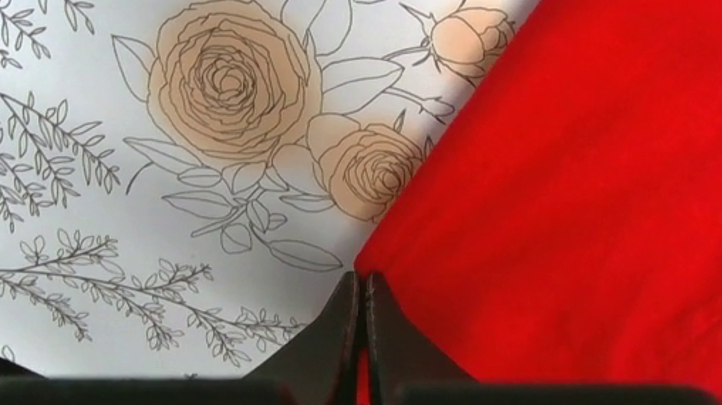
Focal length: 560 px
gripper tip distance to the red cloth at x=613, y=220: 7 centimeters
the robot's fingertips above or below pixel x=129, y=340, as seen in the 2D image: above
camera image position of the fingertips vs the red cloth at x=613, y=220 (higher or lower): lower
